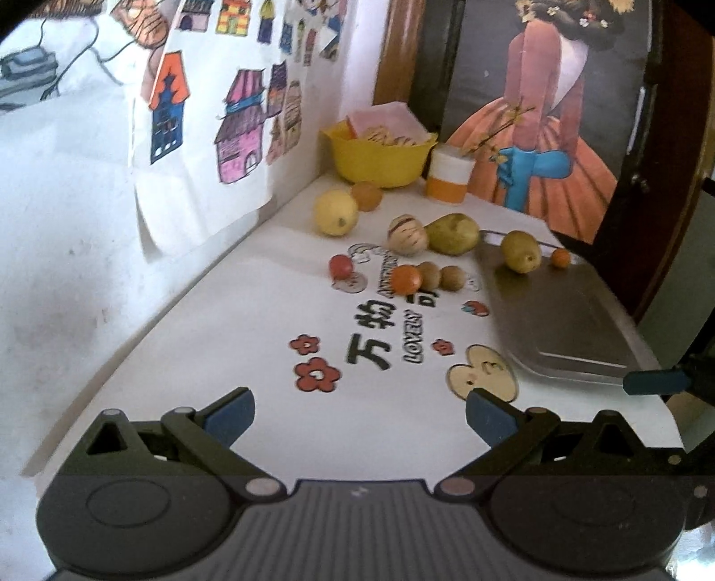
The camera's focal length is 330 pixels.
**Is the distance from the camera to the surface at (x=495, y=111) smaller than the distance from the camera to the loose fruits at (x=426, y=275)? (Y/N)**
N

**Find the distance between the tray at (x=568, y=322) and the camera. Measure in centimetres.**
The depth is 32 centimetres.

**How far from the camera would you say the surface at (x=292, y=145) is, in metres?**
About 0.40 metres.

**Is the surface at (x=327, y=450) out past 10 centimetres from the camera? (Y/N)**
Y

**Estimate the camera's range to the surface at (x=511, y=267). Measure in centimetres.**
Close to 38 centimetres.

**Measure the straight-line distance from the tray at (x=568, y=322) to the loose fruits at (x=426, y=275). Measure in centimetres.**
Just about 17 centimetres.

